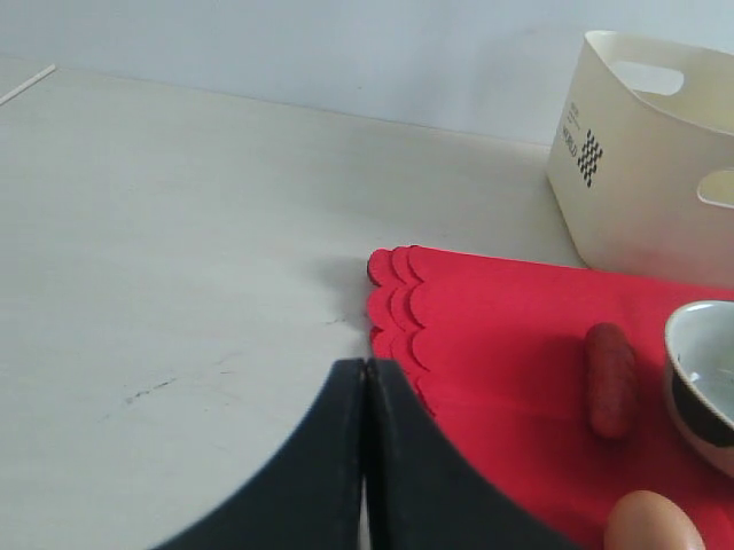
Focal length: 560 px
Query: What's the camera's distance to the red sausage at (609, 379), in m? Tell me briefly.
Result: Along the camera's viewing axis, the red sausage at (609, 379) is 0.325 meters out.
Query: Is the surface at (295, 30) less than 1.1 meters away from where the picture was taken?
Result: yes
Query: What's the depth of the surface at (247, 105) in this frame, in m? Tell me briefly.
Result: The range from the camera to the surface at (247, 105) is 0.642 meters.
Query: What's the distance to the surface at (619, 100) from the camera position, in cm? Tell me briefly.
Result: From the lens, the surface at (619, 100) is about 41.3 centimeters away.
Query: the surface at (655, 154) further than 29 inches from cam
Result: no
